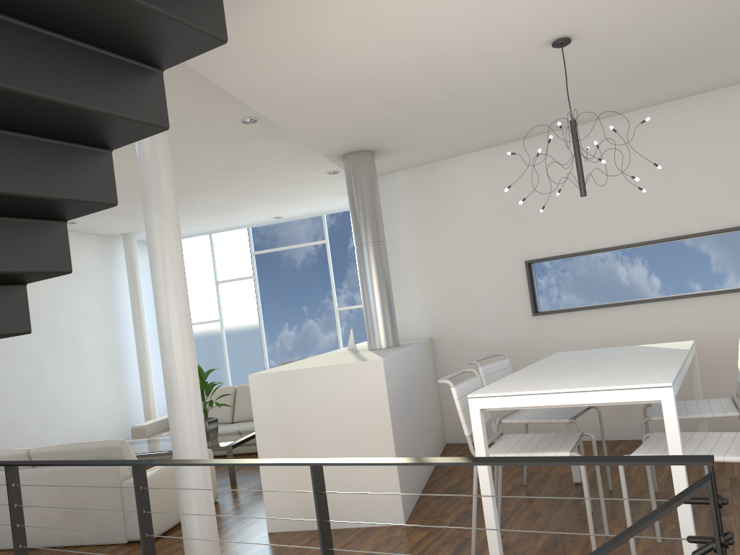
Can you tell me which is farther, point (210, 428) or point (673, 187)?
point (210, 428)

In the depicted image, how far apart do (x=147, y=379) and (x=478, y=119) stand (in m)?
5.13

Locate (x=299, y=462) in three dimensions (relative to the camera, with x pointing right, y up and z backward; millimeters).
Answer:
(-186, -445, -1692)

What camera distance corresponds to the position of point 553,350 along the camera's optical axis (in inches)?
181

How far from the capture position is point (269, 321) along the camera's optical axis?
26.8 feet

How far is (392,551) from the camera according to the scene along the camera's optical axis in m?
2.91

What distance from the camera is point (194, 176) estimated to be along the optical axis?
5.28 m

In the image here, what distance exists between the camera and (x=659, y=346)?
3197mm

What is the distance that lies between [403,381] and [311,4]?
214 centimetres

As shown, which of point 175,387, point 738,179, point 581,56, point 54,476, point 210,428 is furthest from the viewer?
point 210,428

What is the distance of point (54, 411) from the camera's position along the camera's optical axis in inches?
248

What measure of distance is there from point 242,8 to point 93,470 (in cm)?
264

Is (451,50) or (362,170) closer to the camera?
(451,50)

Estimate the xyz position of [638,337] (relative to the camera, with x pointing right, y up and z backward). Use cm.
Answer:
(181, -29, -433)

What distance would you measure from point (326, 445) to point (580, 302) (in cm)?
226

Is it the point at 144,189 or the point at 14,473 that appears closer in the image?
the point at 14,473

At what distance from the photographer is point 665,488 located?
3270 mm

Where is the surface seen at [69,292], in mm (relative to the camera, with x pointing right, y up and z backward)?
(-3163, 21, -6749)

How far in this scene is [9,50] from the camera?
4.61 feet

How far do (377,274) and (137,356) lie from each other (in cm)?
421

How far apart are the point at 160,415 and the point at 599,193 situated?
19.6ft

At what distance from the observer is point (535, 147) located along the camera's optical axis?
15.2ft

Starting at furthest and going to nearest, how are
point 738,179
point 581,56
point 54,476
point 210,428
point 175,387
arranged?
point 210,428, point 738,179, point 54,476, point 581,56, point 175,387
